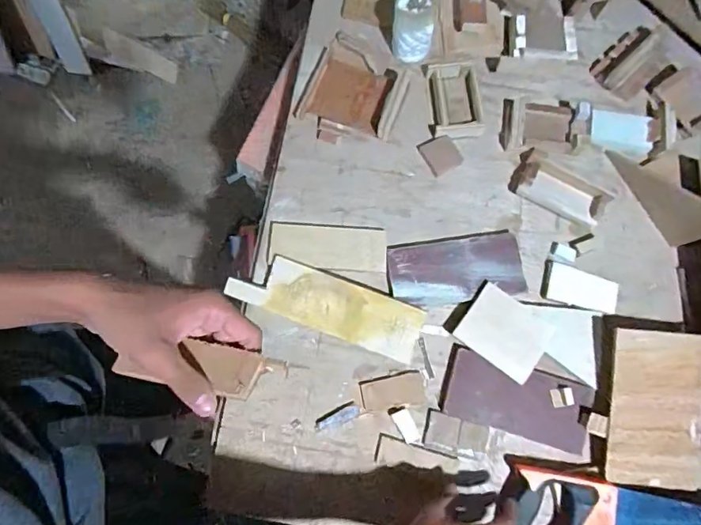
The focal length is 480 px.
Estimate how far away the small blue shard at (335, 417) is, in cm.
66.8
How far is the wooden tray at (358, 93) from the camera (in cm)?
77.0
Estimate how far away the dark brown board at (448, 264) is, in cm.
70.3
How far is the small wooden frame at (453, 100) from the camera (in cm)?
77.9
